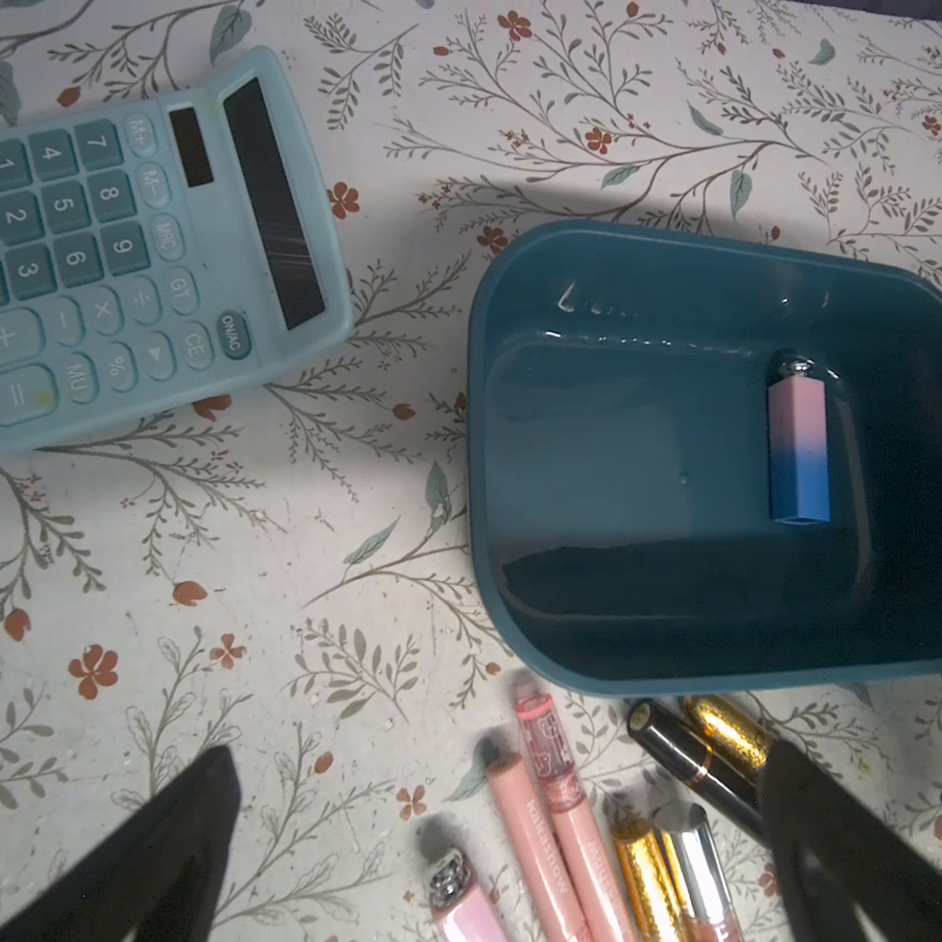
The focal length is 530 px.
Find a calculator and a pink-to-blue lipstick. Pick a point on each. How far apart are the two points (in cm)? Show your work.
Calculator: pixel (136, 257), depth ≈ 20.3 cm
Pink-to-blue lipstick: pixel (796, 397), depth ≈ 26.3 cm
Offset in the image plane ≈ 29.1 cm
Depth offset = 26.3 − 20.3 = 6.0 cm
Total distance = √(offset in the image plane² + depth offset²) = √(29.1² + 6.0²) = 29.7 cm
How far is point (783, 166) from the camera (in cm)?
32.5
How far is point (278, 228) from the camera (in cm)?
20.7
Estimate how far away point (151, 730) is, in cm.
19.7
